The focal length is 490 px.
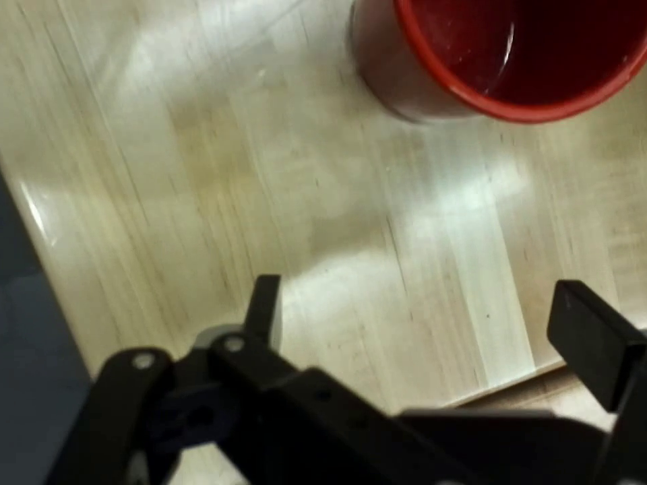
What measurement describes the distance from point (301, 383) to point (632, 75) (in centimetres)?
14.8

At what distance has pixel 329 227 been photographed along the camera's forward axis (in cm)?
22.9

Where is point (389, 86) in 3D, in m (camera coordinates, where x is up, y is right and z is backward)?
(0.060, 0.026, -0.191)

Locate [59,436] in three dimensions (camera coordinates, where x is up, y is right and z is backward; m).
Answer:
(-0.465, -0.632, -1.192)

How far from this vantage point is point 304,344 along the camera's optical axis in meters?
0.236

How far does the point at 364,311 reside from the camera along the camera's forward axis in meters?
0.238

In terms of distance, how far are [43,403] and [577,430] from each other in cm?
133.7

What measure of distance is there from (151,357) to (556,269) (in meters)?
0.213

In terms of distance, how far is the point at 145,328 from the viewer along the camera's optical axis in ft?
0.733

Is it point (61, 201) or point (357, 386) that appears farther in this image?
point (357, 386)

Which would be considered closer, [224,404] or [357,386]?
[224,404]

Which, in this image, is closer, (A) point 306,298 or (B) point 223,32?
(B) point 223,32

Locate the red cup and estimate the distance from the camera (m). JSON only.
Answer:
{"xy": [503, 60], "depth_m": 0.229}

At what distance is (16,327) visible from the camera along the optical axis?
1.135 m

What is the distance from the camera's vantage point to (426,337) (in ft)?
0.806

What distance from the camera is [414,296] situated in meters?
0.241

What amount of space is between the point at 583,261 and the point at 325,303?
0.135 meters

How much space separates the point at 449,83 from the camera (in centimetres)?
14.7
